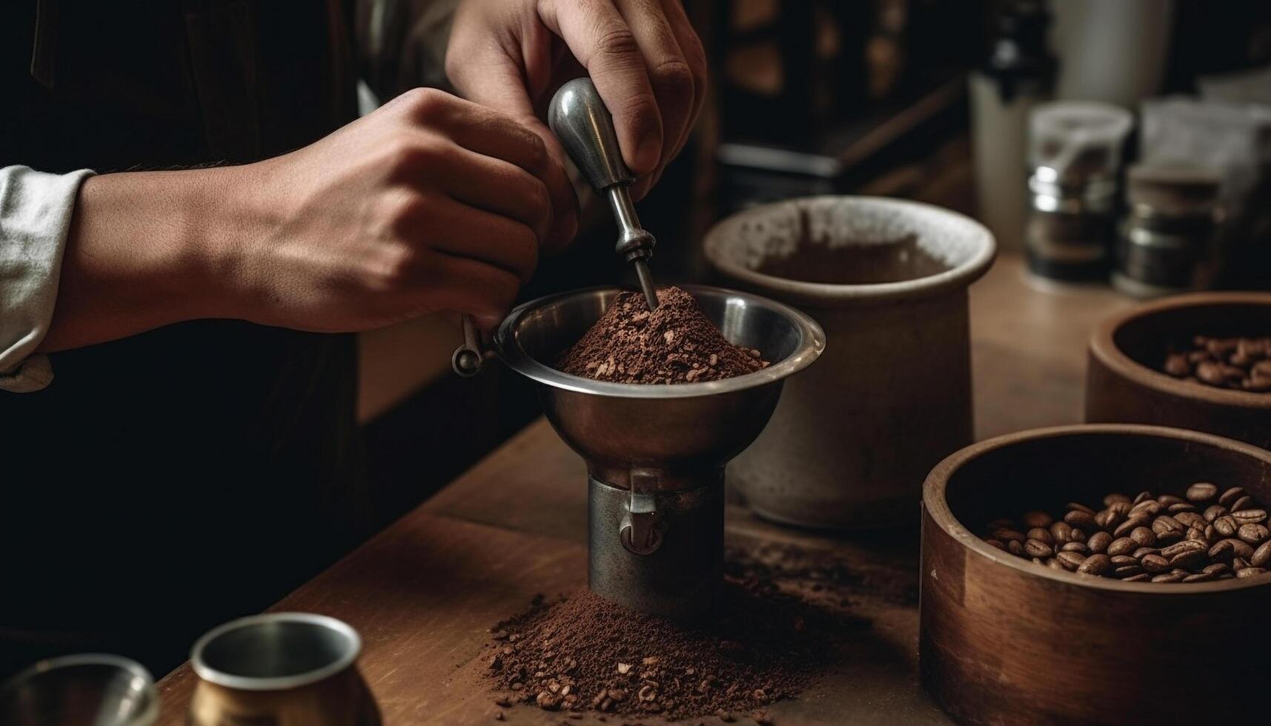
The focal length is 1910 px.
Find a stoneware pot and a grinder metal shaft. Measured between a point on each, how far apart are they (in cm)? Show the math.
Stoneware pot: at (865, 355), depth ≈ 69.4 cm
Grinder metal shaft: at (602, 170), depth ≈ 64.1 cm
Offset across the image ≈ 11.4 cm
Depth offset = 69.4 − 64.1 = 5.3 cm
Total distance = √(offset across the image² + depth offset²) = √(11.4² + 5.3²) = 12.6 cm
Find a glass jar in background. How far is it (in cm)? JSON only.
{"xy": [1074, 188], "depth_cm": 98.8}
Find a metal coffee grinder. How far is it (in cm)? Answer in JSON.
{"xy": [651, 422], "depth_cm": 59.4}
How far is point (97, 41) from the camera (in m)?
0.682
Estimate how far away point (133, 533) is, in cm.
72.3
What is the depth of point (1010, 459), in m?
0.636
